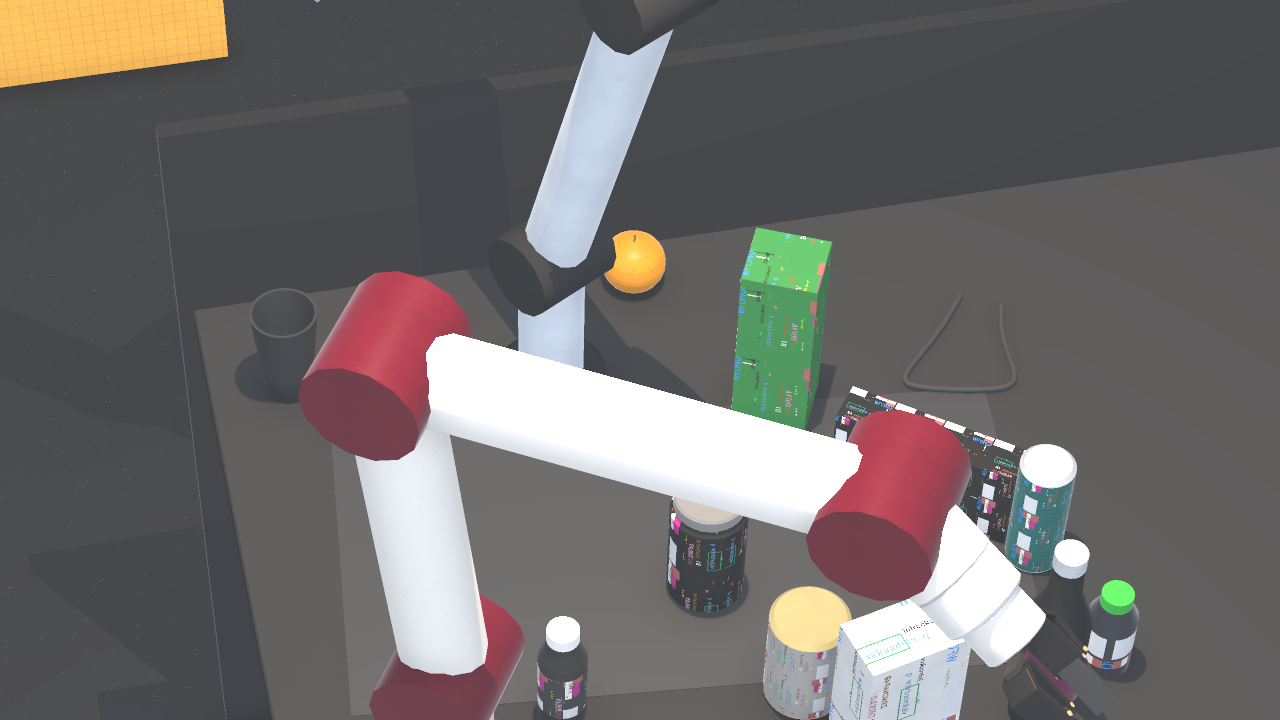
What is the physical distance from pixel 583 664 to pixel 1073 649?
0.525m

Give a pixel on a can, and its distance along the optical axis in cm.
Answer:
[803,651], 284.7 cm

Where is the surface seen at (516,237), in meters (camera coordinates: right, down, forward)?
(-0.115, -0.114, 2.999)

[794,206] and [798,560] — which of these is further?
[794,206]

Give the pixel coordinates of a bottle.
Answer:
(1112, 629)

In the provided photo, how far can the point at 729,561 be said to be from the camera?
2952 millimetres

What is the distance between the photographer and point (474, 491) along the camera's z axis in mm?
3097

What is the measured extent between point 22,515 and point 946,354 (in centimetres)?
146.2

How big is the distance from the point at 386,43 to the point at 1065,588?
7.352 feet

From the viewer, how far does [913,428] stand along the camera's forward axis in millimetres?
2449

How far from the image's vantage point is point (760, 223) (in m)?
3.500

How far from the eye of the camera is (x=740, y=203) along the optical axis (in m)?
3.470

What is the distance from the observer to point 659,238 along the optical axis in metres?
3.481

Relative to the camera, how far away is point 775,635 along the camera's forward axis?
2.858 meters

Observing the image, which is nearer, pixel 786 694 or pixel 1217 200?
pixel 786 694

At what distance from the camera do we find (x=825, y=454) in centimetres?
243.4

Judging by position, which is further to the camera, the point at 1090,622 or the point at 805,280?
the point at 805,280

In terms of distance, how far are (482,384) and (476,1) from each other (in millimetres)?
2489

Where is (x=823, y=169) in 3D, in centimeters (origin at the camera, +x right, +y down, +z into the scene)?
(19.8, -20.5, 346.1)
